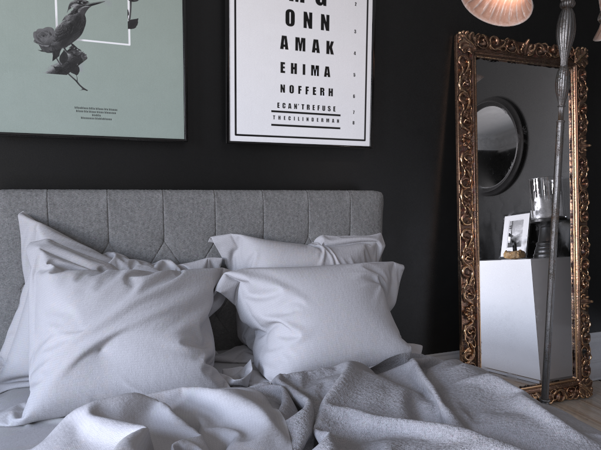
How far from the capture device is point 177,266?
220 cm

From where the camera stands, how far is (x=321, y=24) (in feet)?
8.51

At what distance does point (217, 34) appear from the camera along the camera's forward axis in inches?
96.9

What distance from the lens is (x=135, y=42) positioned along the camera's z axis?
229 cm

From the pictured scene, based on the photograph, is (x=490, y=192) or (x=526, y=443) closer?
(x=526, y=443)

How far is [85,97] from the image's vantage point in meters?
2.23

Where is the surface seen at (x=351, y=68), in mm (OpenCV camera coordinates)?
(261, -858, 2676)

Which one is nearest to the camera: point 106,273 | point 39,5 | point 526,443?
point 526,443

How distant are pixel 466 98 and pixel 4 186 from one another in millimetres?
2377

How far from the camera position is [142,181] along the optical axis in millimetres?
2400

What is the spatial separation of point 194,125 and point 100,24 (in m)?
0.57

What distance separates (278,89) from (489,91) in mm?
1289

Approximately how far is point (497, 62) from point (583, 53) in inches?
25.7

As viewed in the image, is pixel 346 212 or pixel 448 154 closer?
pixel 346 212

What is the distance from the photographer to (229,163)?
2.54m

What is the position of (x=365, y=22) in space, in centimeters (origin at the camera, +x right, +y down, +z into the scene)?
(33, -110, 268)

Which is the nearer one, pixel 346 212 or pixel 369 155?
pixel 346 212

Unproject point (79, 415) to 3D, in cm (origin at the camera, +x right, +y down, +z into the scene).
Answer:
(-52, 43, 123)

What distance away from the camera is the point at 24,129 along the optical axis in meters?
2.16

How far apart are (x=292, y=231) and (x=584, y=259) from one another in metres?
1.98

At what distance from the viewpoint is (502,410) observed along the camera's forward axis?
1528 mm

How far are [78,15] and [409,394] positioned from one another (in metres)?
2.00

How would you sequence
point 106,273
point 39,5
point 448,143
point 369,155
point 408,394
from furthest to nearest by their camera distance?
point 448,143 > point 369,155 > point 39,5 > point 106,273 > point 408,394
